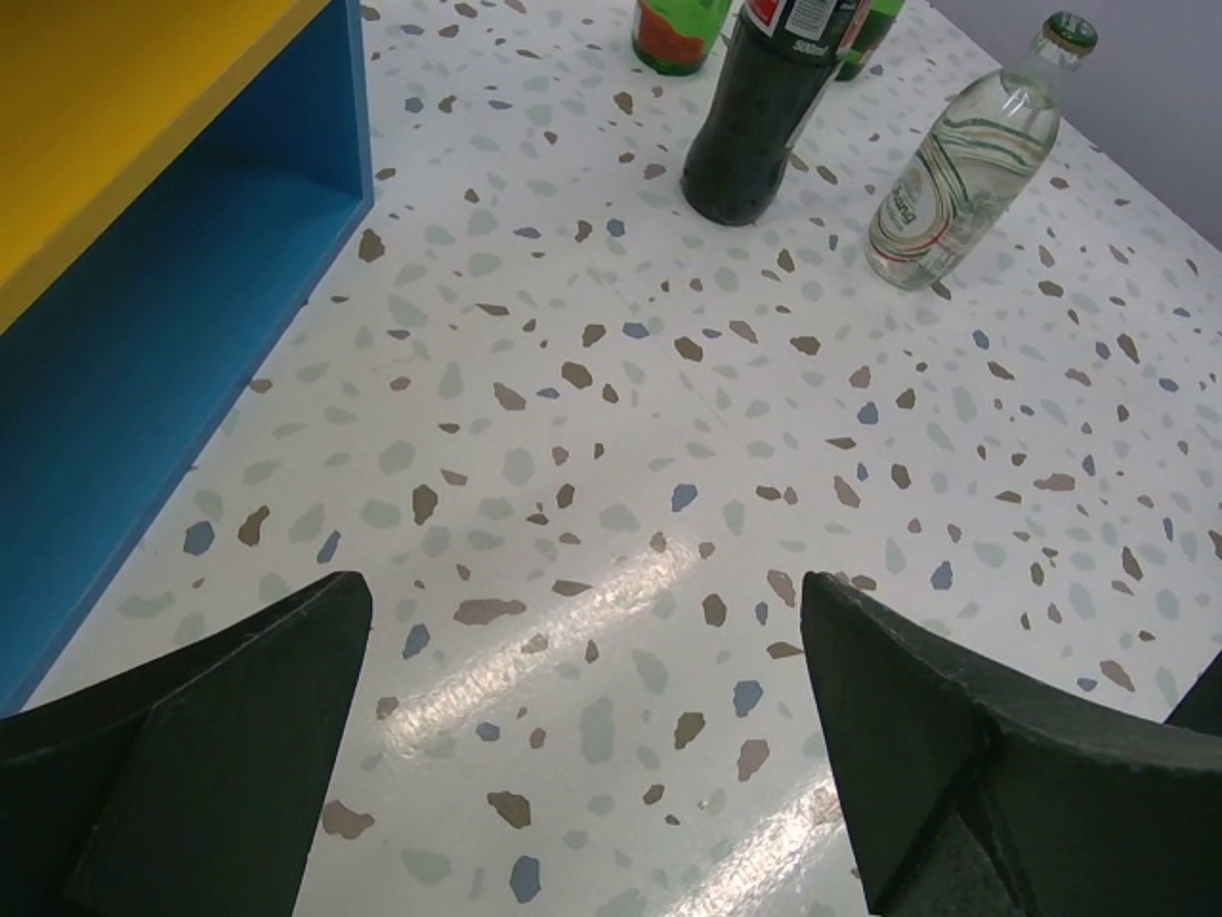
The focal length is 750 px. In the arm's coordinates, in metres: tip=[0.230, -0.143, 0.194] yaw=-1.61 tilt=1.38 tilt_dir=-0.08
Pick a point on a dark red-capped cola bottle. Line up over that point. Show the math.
Dark red-capped cola bottle: at (787, 52)
Where the gripper would land: (508, 749)
Gap right in the picture ≈ 0.112 m
Gap up in the picture ≈ 0.327 m
Picture right, in the arm's axes = (cos(yaw), sin(yaw)) = (cos(-1.61), sin(-1.61)) = (-0.039, -0.999)
Picture up, in the arm's axes = (-sin(yaw), cos(yaw)) = (0.999, -0.039)
Move = gap right × picture right + gap up × picture up = 0.112 × (-0.039, -0.999) + 0.327 × (0.999, -0.039) = (0.322, -0.125) m
Goal = tip + move = (0.230, -0.143) + (0.322, -0.125) = (0.552, -0.268) m
Distance to move = √(0.322² + (-0.125)²) = 0.345 m
Lined up already (within 0.02 m)? 0.345 ≥ 0.02, so no
